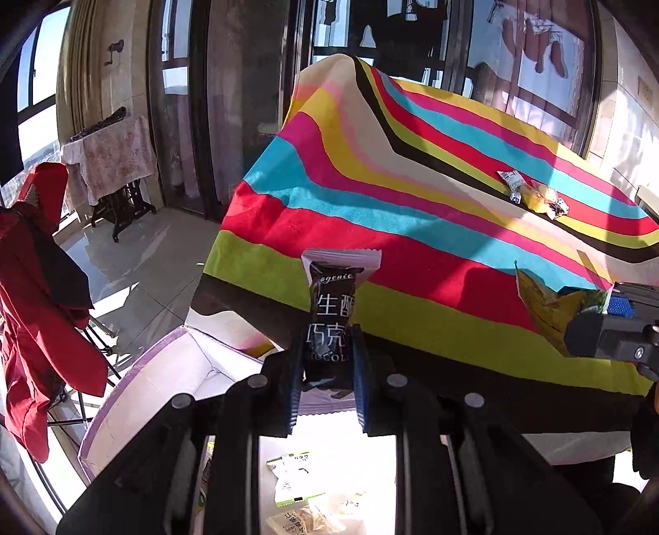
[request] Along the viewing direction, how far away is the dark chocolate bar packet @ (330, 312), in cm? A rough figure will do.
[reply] 11
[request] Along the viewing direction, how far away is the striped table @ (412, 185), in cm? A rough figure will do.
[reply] 32
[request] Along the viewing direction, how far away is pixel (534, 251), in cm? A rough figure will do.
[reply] 24
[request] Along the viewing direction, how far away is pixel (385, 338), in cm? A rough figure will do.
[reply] 14
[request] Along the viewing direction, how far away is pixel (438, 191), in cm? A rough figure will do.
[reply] 32
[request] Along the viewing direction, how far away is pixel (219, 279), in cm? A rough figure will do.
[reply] 16
